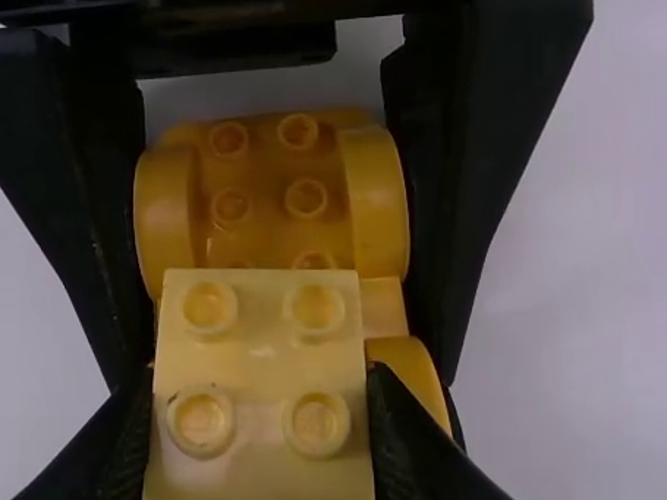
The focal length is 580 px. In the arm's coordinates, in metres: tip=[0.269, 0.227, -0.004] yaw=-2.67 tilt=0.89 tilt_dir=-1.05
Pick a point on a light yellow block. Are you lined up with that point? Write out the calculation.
Light yellow block: at (260, 434)
Going straight down, the gripper lands at: (258, 399)
Gap right in the image ≈ 0.002 m
Gap up in the image ≈ -0.005 m
Image right, in the arm's axes = (cos(yaw), sin(yaw)) = (cos(-2.67), sin(-2.67)) = (-0.891, -0.454)
Image up, in the arm's axes = (-sin(yaw), cos(yaw)) = (0.454, -0.891)
Move = gap right · image right + gap up · image up = 0.002 · (-0.891, -0.454) + (-0.005) · (0.454, -0.891) = (-0.004, 0.004) m
New position = tip + move = (0.269, 0.227) + (-0.004, 0.004) = (0.265, 0.231) m
Length of the move = √((-0.004)² + 0.004²) = 0.006 m
Lined up (within 0.02 m)? 0.006 < 0.02, so yes
